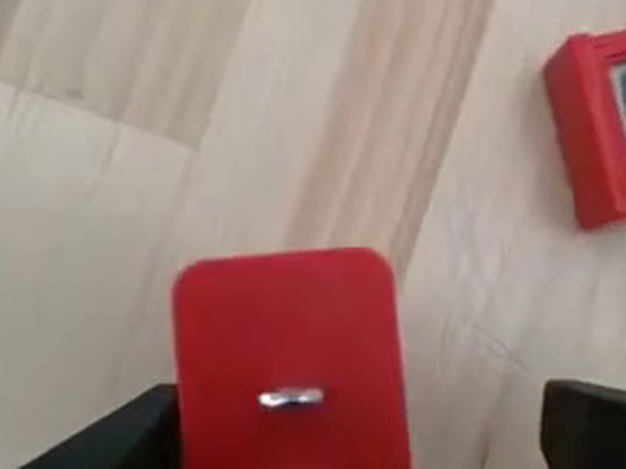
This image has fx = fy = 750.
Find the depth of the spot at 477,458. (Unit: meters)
approx. 0.141 meters
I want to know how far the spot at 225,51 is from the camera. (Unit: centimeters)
approx. 15.1 centimeters
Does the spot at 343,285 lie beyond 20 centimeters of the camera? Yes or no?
no
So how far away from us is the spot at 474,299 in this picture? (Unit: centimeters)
approx. 14.6 centimeters
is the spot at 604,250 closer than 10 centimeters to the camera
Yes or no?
no
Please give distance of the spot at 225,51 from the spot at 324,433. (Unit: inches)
approx. 3.5 inches
